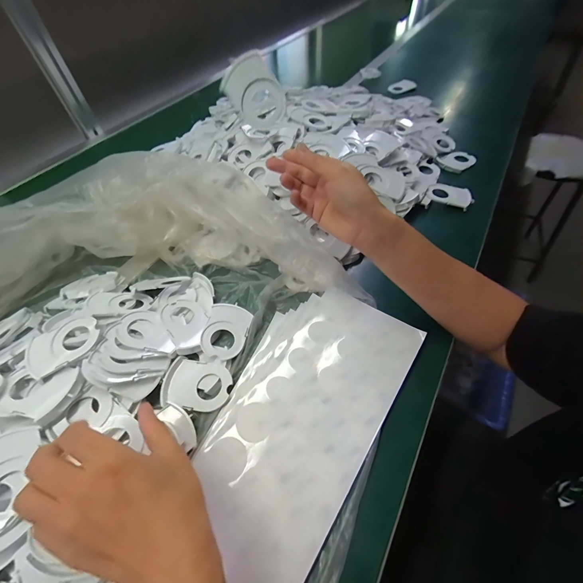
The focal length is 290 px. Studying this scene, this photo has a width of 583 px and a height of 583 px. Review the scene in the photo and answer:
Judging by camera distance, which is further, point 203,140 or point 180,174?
point 203,140

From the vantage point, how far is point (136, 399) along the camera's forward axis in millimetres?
315

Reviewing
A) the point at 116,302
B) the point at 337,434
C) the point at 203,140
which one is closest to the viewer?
the point at 337,434

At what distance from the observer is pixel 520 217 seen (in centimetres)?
151.9

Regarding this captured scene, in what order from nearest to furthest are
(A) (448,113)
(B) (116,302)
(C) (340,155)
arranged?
(B) (116,302), (C) (340,155), (A) (448,113)

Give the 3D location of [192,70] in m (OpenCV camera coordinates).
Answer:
(-0.720, -1.609, 2.078)

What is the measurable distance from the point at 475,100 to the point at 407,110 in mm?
342

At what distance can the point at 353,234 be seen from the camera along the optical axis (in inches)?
12.11

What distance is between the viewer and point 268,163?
1.123 ft

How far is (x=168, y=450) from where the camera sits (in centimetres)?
22.9

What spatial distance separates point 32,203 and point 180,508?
0.407m

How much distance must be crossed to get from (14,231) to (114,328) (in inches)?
7.57

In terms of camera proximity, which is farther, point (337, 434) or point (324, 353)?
point (324, 353)

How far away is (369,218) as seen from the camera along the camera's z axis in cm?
29.1

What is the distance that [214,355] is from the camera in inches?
13.74

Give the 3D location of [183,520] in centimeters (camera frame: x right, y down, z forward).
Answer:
(-7.6, 16.0, 19.9)

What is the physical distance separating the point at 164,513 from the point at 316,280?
27.8 centimetres

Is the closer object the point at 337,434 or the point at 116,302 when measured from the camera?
the point at 337,434

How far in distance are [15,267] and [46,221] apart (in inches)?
3.49

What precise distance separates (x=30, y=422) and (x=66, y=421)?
2.8 cm

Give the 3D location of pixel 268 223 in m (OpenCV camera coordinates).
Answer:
(-0.031, -0.092, 0.387)

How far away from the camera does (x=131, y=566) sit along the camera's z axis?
0.588ft

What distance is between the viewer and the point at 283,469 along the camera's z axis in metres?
0.280
